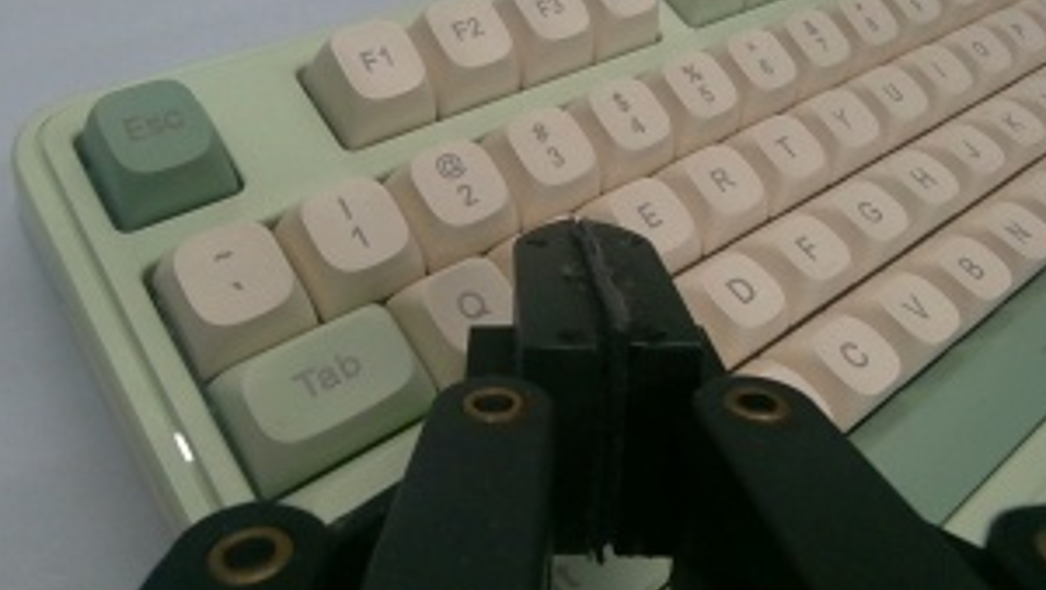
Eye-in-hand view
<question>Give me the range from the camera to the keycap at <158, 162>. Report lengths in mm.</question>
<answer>Approx. 108 mm</answer>
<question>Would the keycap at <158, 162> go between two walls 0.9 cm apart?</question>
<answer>No</answer>
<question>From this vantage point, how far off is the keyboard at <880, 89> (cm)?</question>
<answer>Approx. 16.4 cm</answer>
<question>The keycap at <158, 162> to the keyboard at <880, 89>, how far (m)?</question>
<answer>Approx. 0.145 m</answer>
